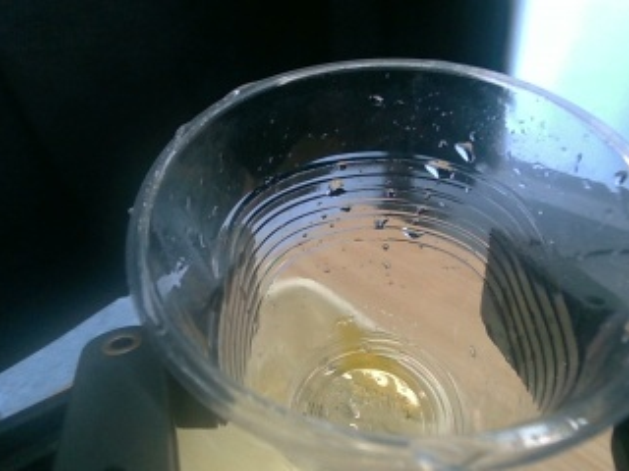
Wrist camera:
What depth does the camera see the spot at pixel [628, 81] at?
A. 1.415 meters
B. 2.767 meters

A.

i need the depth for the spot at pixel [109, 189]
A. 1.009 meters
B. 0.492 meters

A.

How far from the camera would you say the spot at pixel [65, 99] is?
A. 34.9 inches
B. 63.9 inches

A.

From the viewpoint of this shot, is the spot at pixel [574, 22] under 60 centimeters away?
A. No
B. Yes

A.

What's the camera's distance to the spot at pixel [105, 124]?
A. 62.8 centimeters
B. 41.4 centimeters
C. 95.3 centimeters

C.

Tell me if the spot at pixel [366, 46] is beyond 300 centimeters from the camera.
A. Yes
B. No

B.

